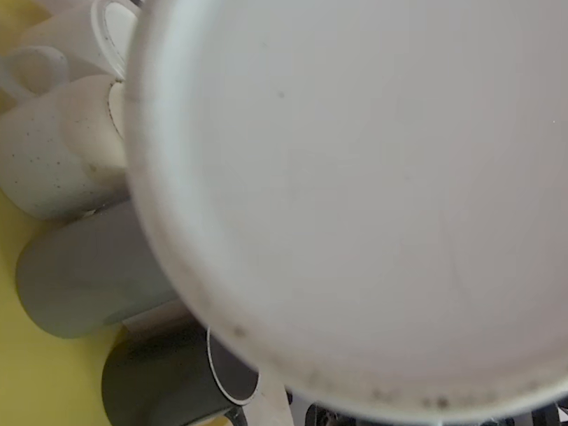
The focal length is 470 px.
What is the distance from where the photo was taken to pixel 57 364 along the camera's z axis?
1.290ft

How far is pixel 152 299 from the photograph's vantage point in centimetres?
37.2

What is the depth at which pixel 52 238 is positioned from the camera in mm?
390

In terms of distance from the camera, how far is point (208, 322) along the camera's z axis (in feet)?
0.249

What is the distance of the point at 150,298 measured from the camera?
1.218ft

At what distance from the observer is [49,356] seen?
39.0 cm

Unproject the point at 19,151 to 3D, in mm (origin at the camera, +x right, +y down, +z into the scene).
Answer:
(-181, -42, 388)

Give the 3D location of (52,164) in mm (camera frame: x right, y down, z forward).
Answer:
(-158, -33, 383)

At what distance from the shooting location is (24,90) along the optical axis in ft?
1.396

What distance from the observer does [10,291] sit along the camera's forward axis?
379mm

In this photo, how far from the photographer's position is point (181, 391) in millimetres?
393
